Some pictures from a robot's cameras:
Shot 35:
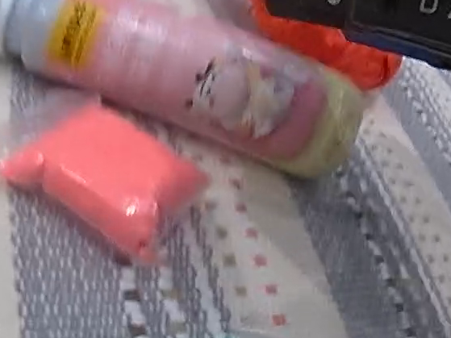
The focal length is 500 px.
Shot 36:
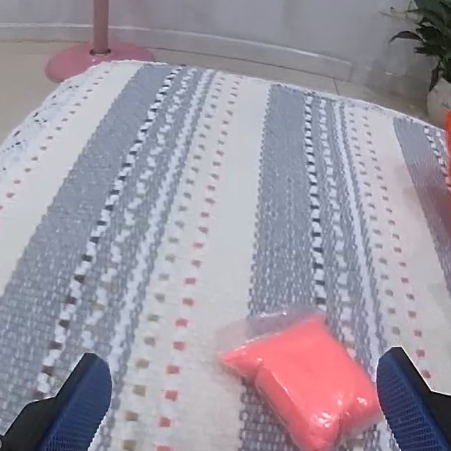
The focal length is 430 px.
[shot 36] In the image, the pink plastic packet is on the right.
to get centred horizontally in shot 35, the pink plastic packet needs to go right.
